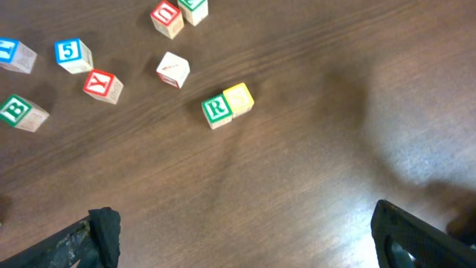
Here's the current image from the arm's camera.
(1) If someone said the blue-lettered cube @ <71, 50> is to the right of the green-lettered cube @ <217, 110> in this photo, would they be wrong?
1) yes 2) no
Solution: 1
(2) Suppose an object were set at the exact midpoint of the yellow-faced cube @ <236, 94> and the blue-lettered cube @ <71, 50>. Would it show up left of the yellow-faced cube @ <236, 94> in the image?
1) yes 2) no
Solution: 1
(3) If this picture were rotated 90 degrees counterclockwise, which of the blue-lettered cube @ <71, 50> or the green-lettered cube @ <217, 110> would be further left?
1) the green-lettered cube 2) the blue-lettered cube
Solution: 2
